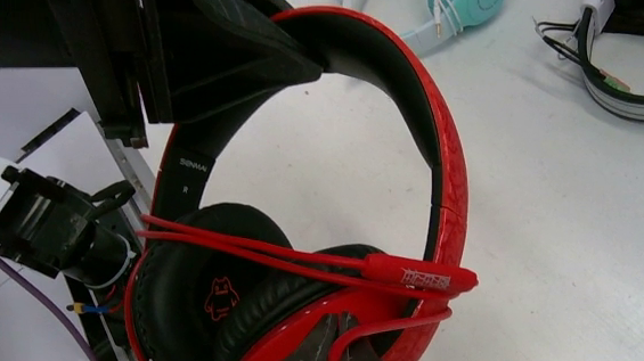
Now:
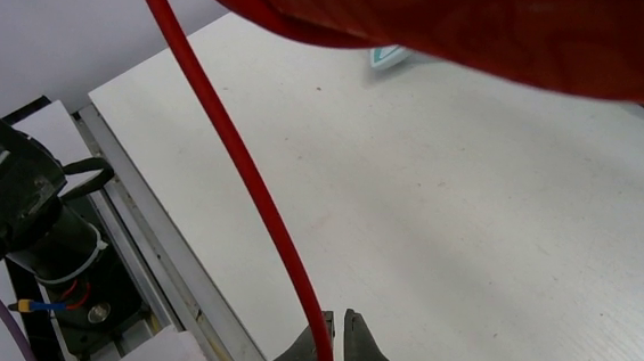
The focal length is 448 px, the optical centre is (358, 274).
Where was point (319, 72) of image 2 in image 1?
hidden
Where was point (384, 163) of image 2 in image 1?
[361, 169]
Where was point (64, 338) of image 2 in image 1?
[111, 333]
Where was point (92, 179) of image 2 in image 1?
[119, 196]
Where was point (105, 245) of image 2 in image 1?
[134, 254]
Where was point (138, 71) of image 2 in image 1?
hidden
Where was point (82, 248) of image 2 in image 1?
[115, 258]
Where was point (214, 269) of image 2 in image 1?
hidden
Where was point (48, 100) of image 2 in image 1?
[77, 112]
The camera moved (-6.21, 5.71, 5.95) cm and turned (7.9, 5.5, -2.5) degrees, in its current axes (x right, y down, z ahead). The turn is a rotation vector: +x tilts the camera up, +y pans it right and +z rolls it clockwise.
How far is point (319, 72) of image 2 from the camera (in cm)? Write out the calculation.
Match in image 1: hidden, so can't triangulate
Estimated depth: about 50.3 cm
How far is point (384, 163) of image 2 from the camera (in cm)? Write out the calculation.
Match in image 1: (361, 169)
Lens distortion: small
With the camera's turn undone = (361, 169) rotated by (-7.9, -5.5, 2.5) degrees = (321, 232)
Shift in y = 232 - 163 = 69 px
Pixels from centre = 232 - 274 = -42 px
Depth = (focal length * move down - pixels from centre * move ahead) / shift = (448 * 5.71 - (-42) * 5.95) / 69 = (2558.08 - (-249.9)) / 69 = 2807.98 / 69 = 40.7 cm
